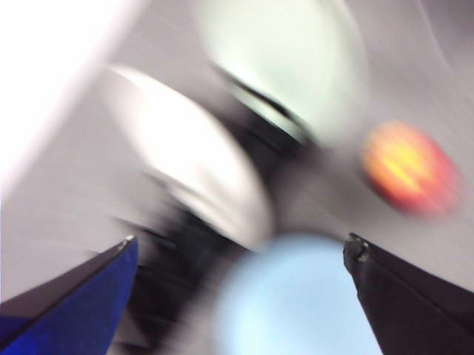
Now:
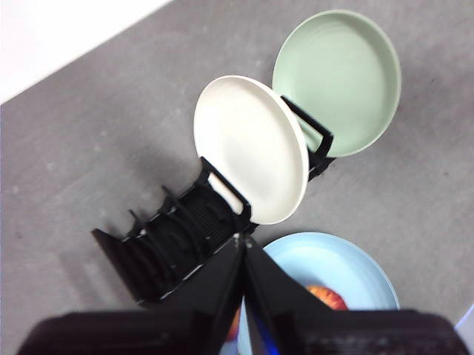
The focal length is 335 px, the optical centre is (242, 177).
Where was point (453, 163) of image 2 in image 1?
out of view
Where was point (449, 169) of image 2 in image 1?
out of view
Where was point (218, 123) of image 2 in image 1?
[176, 135]
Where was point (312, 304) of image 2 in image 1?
on the gripper
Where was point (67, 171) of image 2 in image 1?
[80, 210]
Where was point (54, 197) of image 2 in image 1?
[72, 238]
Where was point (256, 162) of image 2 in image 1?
[220, 171]
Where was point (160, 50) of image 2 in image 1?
[143, 62]
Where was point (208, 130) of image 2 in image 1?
[170, 145]
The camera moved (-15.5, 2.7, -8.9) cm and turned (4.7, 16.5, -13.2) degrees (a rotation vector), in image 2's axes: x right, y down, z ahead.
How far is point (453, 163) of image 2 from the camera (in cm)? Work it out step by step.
In image 1: out of view, so can't triangulate
Estimated depth: about 51.6 cm
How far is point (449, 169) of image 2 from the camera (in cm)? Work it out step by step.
In image 1: out of view, so can't triangulate
Estimated depth: about 51.1 cm
